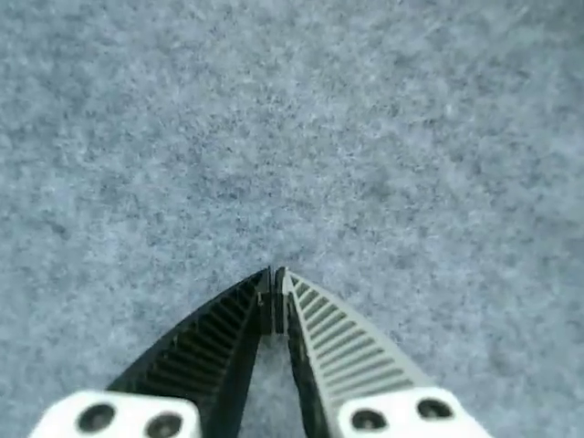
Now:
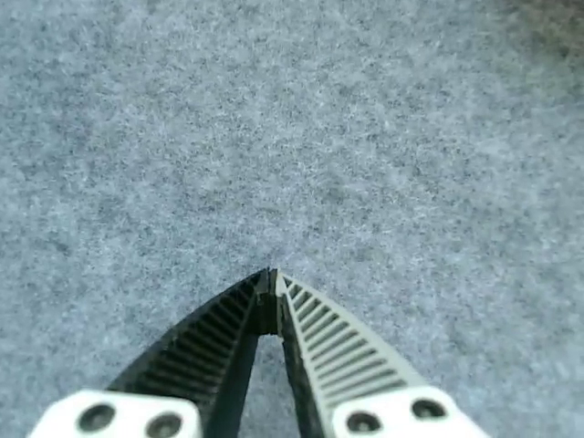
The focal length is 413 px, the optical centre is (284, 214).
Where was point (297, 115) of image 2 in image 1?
[341, 88]
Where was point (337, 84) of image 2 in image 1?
[392, 52]
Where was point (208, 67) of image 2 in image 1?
[234, 19]
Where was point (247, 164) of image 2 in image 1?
[277, 146]
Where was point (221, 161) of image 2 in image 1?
[246, 140]
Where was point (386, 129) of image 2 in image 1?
[447, 114]
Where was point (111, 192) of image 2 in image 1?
[116, 169]
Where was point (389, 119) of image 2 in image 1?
[451, 102]
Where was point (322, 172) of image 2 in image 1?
[366, 162]
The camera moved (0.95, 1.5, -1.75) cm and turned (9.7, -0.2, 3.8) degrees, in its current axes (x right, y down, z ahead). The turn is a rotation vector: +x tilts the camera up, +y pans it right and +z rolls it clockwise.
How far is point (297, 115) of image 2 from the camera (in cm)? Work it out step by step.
Match in image 1: (341, 88)
Lens distortion: small
Corrected for the turn = (341, 88) rotated by (-9.7, 0.2, -3.8) degrees = (334, 158)
Parallax in y = 158 - 115 = 43 px
Pixels from centre = 158 - 214 = -56 px
Depth = (focal length * move down - pixels from centre * move ahead) / parallax = (413 * 1.5 - (-56) * (-1.75)) / 43 = (619.5 - 98) / 43 = 521.5 / 43 = 12.1 cm
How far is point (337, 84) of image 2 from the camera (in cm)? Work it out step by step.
Match in image 1: (392, 52)
Lens distortion: small
Corrected for the turn = (392, 52) rotated by (-9.7, 0.2, -3.8) degrees = (380, 122)
Parallax in x = 380 - 337 = 43 px
Pixels from centre = 380 - 284 = 96 px
Depth = (focal length * move right - pixels from centre * move ahead) / parallax = (413 * 0.95 - 96 * (-1.75)) / 43 = (392.35 - (-168)) / 43 = 560.35 / 43 = 13.0 cm
